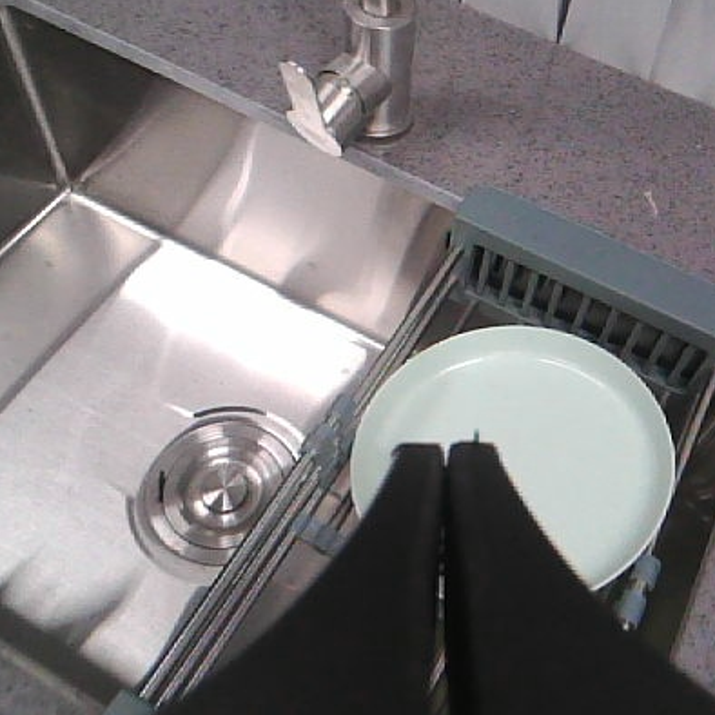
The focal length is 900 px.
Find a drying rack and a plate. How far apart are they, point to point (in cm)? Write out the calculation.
Drying rack: pixel (519, 265), depth ~ 57.0 cm
Plate: pixel (577, 429), depth ~ 53.1 cm
Difference in the image plane ~ 10.2 cm
Depth difference = 57.0 - 53.1 = 3.9 cm
Straight-line distance = sqrt(difference in the image plane**2 + depth difference**2) = sqrt(10.2**2 + 3.9**2) = 10.9 cm
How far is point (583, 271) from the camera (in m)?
0.540
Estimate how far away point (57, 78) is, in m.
0.685
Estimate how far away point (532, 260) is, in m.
0.550
